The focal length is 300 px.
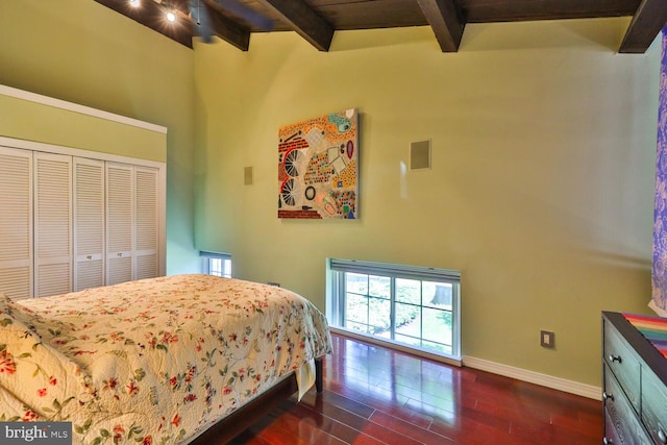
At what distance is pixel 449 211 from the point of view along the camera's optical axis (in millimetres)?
2395

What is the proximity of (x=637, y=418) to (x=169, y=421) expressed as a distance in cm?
163

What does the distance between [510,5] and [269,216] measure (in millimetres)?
2757

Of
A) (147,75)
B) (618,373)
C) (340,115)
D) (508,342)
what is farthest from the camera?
(147,75)

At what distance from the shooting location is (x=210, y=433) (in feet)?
4.60

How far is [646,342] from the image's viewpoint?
1010 mm

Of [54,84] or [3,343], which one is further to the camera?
[54,84]

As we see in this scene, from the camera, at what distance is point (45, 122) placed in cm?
256

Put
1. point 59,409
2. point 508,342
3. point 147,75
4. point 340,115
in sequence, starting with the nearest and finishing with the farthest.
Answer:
1. point 59,409
2. point 508,342
3. point 340,115
4. point 147,75

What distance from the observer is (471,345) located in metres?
2.37

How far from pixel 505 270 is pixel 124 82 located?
435 cm

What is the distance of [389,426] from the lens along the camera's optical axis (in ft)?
5.60

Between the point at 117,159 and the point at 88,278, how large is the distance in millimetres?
1183

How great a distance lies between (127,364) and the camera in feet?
3.67

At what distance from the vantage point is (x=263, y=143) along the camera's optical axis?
3471 millimetres

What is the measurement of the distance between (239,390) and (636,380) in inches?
60.4

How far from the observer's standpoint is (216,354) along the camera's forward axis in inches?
54.0

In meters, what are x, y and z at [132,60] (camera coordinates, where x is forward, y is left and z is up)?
(3.55, 2.36, 1.90)

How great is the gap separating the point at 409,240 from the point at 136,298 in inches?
79.0

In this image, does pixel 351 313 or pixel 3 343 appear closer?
pixel 3 343

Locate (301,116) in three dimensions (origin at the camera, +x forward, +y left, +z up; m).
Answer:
(3.15, 0.33, 1.11)

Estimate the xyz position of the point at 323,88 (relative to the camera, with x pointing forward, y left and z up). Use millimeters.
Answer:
(3004, 99, 1339)

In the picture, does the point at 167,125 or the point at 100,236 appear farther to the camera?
the point at 167,125
